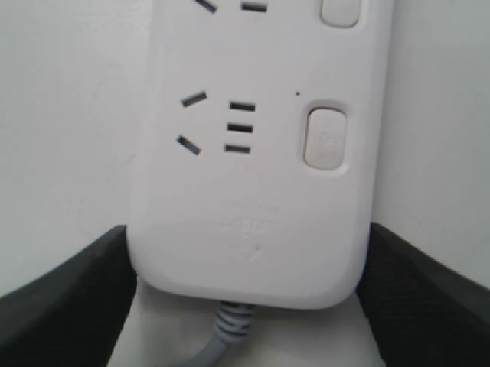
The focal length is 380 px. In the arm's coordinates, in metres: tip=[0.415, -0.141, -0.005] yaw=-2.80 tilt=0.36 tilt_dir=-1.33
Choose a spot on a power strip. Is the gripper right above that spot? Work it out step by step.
Power strip: at (254, 180)
Spot straight below the gripper: (248, 266)
Offset right in the picture ~ 0.001 m
Offset up in the picture ~ 0.028 m
Picture right, in the arm's axes = (cos(yaw), sin(yaw)) = (cos(-2.80), sin(-2.80)) = (-0.942, -0.335)
Picture up, in the arm's axes = (-sin(yaw), cos(yaw)) = (0.335, -0.942)
Move = offset right * picture right + offset up * picture up = 0.001 * (-0.942, -0.335) + 0.028 * (0.335, -0.942) = (0.008, -0.027) m
Goal = tip + move = (0.415, -0.141) + (0.008, -0.027) = (0.423, -0.168) m
Length of the move = sqrt(0.008**2 + (-0.027)**2) = 0.028 m
Lined up (within 0.02 m)? 0.028 >= 0.02, so no
